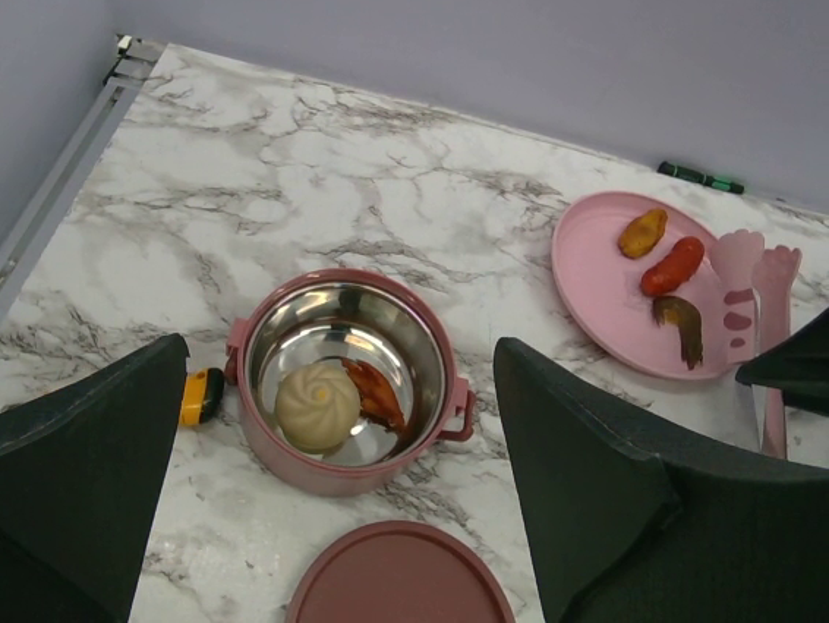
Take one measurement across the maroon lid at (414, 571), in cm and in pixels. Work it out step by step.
Physical size ≈ 11.9 cm
Endpoints: (306, 571), (489, 571)
Size in the image = 489 − 306 = 183 px
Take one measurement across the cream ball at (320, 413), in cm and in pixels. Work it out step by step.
Physical size ≈ 5.9 cm
Endpoints: (296, 370), (339, 445)
Size in the image = √((339 − 296)² + (445 − 370)²) = 86 px
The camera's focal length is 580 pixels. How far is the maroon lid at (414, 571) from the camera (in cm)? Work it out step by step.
Depth = focal length × physical size / size in the image = 580 × 11.9 / 183 = 37.7 cm
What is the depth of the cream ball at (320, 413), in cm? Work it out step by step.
Depth = focal length × physical size / size in the image = 580 × 5.9 / 86 = 39.8 cm
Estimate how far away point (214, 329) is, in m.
0.443
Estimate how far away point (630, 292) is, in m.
0.532
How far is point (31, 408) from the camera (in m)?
0.096
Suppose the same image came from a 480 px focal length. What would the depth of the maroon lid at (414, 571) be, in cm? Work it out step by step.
Depth = focal length × physical size / size in the image = 480 × 11.9 / 183 = 31.2 cm
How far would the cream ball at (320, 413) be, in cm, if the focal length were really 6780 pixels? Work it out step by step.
Depth = focal length × physical size / size in the image = 6780 × 5.9 / 86 = 465.1 cm
